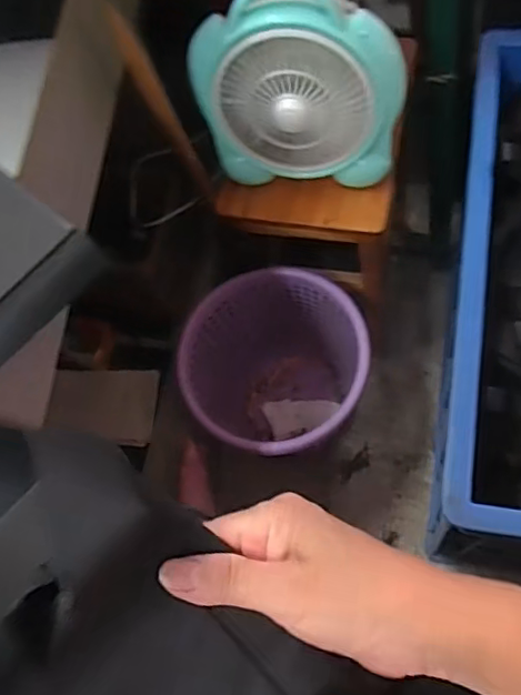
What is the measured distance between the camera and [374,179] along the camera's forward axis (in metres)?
0.80

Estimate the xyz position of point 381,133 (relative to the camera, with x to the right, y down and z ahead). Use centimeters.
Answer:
(14.3, -25.2, 75.5)

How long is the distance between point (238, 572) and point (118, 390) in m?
0.77

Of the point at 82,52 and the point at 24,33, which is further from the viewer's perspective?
the point at 82,52

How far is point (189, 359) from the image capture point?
37.77 inches

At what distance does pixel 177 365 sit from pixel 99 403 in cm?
17.2

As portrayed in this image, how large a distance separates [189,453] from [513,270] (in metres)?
0.49

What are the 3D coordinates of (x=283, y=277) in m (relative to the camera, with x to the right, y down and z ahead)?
(0.036, -0.107, 0.971)

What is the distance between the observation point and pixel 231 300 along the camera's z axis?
0.99 metres

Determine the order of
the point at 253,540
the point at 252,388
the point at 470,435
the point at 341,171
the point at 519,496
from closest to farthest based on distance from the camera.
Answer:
the point at 253,540 → the point at 470,435 → the point at 519,496 → the point at 341,171 → the point at 252,388

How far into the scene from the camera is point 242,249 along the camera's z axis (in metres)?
1.08

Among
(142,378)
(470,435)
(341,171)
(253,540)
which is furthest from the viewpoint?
(142,378)

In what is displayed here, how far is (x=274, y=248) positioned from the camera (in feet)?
3.61

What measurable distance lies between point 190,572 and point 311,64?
2.036 ft

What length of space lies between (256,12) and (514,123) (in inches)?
15.24

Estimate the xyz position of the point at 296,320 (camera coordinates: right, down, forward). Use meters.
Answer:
(0.065, -0.049, 1.160)

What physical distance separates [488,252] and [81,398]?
65.7 cm

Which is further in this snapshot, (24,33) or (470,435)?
(470,435)

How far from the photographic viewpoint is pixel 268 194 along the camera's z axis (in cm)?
84.7

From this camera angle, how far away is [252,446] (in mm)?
885

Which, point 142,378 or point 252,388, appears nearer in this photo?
point 142,378

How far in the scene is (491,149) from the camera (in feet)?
2.44

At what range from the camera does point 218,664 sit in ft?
0.98
